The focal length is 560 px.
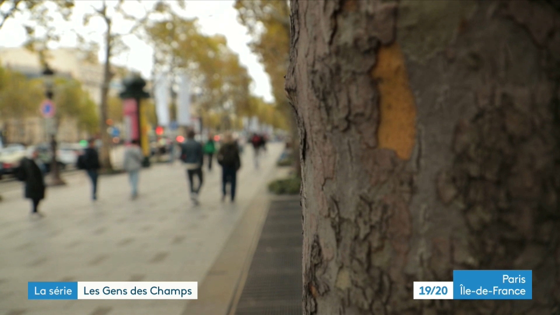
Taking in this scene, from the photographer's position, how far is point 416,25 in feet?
4.61

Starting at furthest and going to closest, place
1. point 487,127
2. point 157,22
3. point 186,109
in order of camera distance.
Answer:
1. point 186,109
2. point 157,22
3. point 487,127

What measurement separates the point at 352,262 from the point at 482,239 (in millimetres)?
358

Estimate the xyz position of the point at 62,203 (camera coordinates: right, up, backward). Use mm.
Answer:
(-5764, -1230, -14969)

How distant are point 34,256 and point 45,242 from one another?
1.28 m

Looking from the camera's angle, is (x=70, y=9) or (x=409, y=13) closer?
(x=409, y=13)

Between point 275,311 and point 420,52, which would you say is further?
point 275,311

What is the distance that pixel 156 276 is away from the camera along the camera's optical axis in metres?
6.35

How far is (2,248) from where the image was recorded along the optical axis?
28.6ft

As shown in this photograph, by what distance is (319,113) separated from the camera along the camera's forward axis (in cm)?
160

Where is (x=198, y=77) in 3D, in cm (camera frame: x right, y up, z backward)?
(-734, 718, -5091)

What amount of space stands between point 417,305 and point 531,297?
0.94 feet

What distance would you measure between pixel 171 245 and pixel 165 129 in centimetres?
3993

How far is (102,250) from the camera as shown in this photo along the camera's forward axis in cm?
814

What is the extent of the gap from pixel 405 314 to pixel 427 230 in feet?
0.80

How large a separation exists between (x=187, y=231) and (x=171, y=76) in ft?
103

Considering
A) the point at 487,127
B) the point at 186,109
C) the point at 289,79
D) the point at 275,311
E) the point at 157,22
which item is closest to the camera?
the point at 487,127

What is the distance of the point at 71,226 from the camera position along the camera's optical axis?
10.7 m

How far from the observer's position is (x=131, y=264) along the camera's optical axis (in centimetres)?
705

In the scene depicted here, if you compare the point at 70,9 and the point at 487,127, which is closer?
the point at 487,127

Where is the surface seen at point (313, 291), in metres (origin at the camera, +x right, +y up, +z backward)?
(0.10, -0.42, -1.75)

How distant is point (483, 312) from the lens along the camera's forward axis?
146 cm

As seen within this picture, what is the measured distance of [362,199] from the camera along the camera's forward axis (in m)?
1.53
